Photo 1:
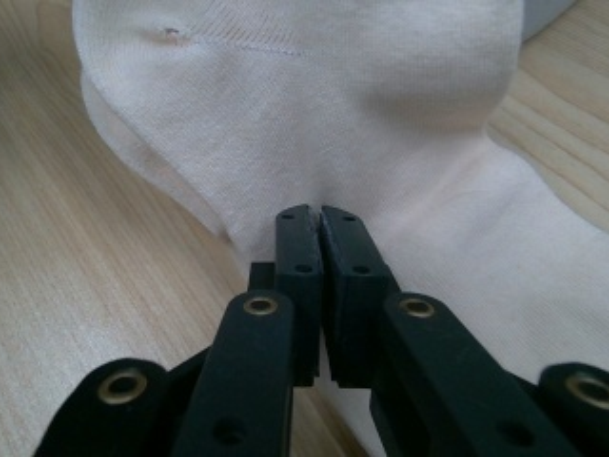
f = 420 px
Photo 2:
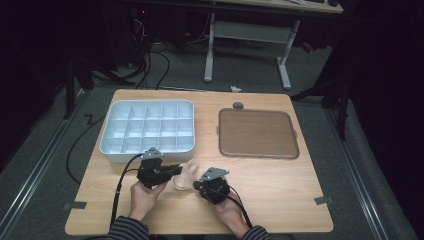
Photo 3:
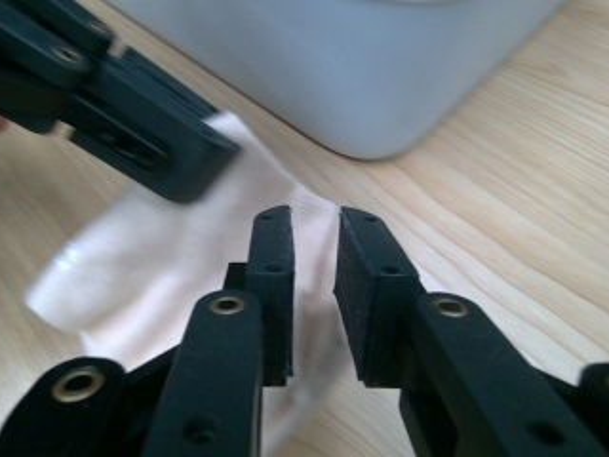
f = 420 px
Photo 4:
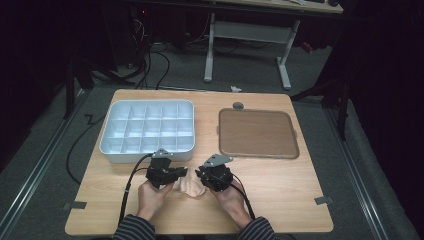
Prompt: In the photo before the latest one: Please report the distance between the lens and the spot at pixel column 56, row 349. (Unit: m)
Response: ~0.137 meters

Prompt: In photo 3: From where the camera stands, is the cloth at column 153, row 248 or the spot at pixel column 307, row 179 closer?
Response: the cloth at column 153, row 248

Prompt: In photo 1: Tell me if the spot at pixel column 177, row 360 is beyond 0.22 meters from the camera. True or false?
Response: false

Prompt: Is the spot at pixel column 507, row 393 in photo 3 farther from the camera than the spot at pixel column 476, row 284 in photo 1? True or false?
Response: false

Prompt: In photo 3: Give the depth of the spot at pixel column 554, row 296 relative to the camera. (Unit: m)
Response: ~0.153 meters

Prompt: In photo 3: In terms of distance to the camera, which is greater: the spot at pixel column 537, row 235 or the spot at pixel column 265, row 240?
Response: the spot at pixel column 537, row 235

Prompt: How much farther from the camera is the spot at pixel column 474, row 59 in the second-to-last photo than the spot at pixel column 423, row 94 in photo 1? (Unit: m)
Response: 0.073 meters

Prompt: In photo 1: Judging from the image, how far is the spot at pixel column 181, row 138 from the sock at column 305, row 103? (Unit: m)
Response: ~0.030 meters

